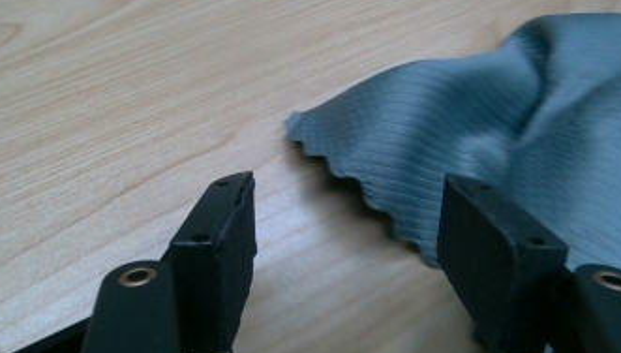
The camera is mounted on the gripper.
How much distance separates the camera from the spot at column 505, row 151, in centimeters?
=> 12.8 cm
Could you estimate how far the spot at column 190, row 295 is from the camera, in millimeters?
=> 71 mm
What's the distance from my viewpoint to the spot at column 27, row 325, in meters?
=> 0.104 m
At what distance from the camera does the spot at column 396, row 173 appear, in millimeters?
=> 121 mm
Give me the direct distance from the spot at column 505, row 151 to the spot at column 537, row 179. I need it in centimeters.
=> 2.2 cm
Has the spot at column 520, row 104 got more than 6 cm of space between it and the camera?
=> Yes
